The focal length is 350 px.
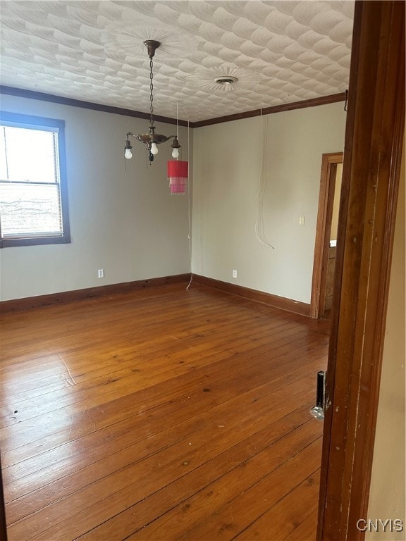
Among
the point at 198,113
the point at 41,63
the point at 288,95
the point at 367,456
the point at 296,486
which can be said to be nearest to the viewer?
the point at 367,456

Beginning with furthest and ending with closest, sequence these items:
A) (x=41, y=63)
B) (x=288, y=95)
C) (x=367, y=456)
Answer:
(x=288, y=95), (x=41, y=63), (x=367, y=456)

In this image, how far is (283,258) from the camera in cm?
482

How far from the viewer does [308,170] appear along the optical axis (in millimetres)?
4395

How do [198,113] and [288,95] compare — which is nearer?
[288,95]

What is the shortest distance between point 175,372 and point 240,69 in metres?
2.85

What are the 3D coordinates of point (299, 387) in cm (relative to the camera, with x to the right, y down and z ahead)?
(78, 94, 285)

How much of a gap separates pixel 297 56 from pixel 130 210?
318 centimetres

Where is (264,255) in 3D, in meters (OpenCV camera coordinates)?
(0.88, -0.22, 5.04)

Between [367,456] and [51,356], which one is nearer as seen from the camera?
[367,456]

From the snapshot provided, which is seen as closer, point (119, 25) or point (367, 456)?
point (367, 456)

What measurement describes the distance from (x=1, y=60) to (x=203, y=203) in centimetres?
334

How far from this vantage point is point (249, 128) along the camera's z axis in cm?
499

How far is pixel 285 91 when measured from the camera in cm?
397

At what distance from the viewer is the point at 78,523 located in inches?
64.3

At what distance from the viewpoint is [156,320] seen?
437cm

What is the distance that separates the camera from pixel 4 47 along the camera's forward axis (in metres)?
2.93

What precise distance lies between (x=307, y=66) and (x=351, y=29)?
0.75 m

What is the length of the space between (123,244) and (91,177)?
1.07 metres

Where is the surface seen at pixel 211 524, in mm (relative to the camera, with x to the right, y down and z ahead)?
(38, 1184, 1642)

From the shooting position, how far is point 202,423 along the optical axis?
7.77 ft

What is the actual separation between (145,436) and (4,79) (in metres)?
3.94

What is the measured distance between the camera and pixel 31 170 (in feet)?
14.6
